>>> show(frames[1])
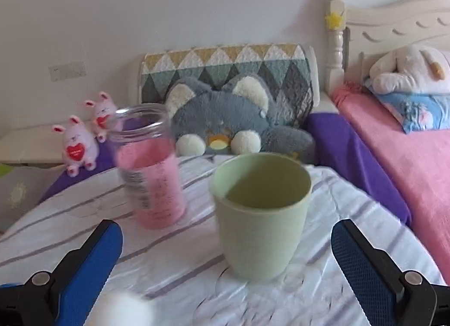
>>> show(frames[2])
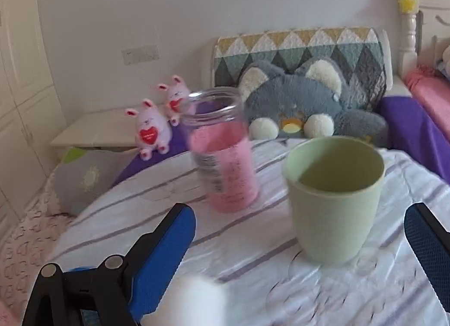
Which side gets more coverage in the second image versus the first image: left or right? left
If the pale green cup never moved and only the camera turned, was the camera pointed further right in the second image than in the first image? no
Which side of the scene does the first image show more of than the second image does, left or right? right
